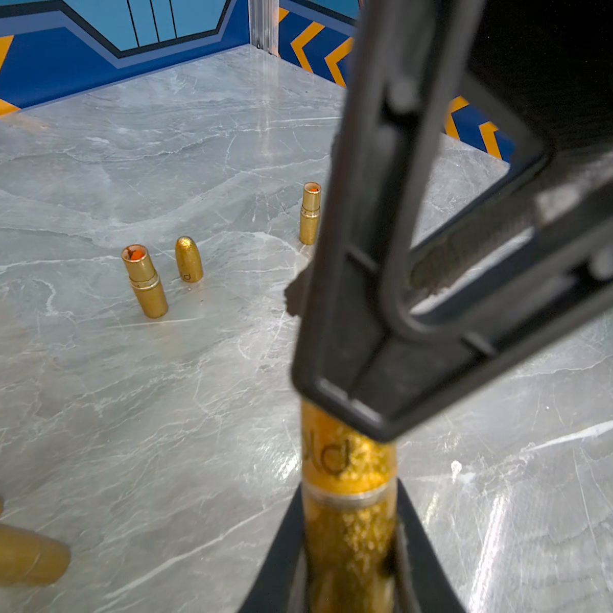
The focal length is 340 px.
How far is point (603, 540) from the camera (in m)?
0.236
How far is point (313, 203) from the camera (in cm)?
31.9
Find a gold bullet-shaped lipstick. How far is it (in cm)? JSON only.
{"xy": [145, 282], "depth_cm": 24.6}
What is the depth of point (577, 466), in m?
0.264
